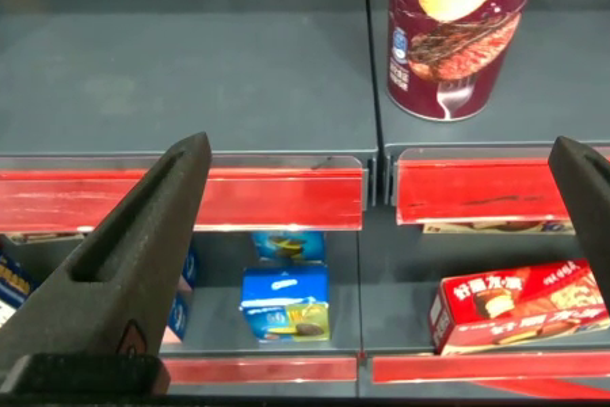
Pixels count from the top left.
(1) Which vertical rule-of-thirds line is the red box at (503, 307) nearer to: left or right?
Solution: right
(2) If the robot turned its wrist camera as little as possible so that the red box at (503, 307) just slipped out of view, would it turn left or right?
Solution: left
